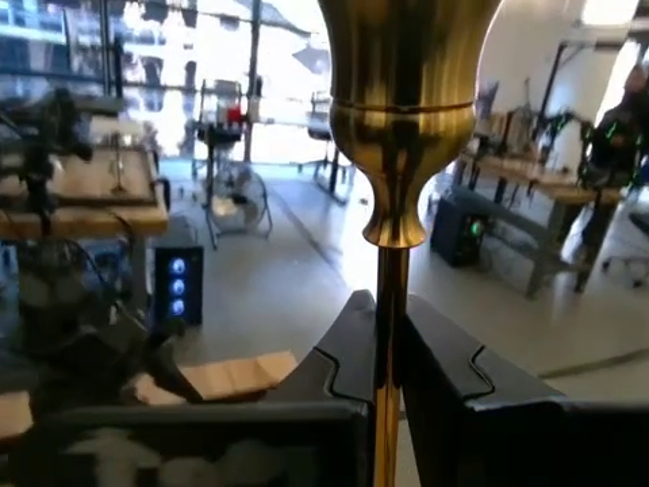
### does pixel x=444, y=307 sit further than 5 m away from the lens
No.

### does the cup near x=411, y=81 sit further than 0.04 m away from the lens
Yes.

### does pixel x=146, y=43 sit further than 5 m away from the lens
No.

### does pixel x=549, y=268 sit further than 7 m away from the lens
No.

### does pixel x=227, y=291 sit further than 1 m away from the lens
Yes.

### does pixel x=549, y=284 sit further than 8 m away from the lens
No.

